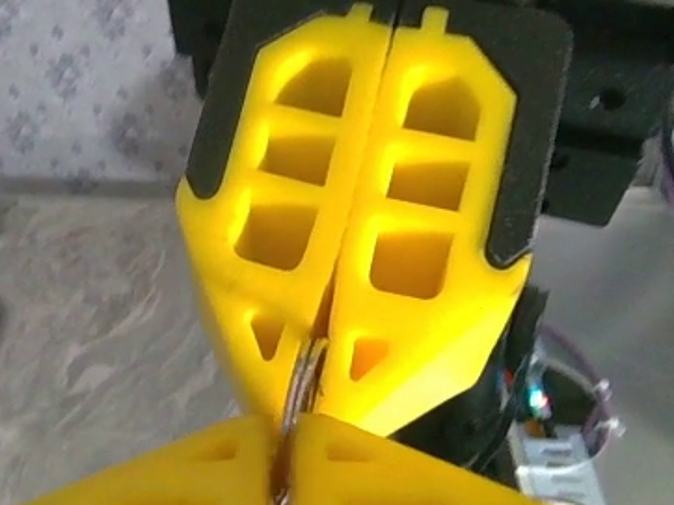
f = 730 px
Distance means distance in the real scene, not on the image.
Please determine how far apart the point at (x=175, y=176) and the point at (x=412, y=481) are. Approximately 736 millimeters.
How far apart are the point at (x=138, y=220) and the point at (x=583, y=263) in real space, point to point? Approximately 400 millimeters.
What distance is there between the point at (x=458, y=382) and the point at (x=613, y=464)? Approximately 419 millimeters.
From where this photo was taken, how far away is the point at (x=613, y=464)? Approximately 484 millimeters.
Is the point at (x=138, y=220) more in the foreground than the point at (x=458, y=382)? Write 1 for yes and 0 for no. 0
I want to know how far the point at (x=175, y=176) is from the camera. Approximately 781 millimeters.
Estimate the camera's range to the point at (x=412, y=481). Approximately 76 millimeters.
